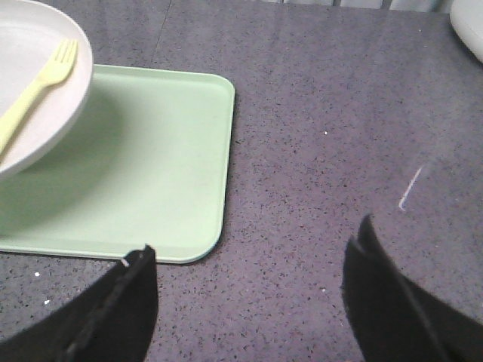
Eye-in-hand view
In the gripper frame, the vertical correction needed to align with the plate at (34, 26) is 3.0 inches up.
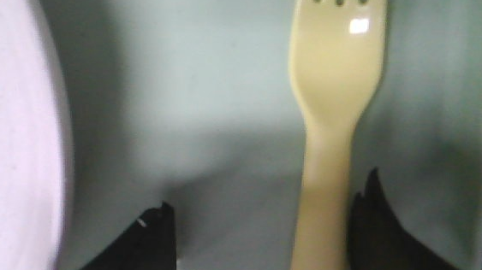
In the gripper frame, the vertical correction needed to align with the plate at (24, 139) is 0.8 inches up.
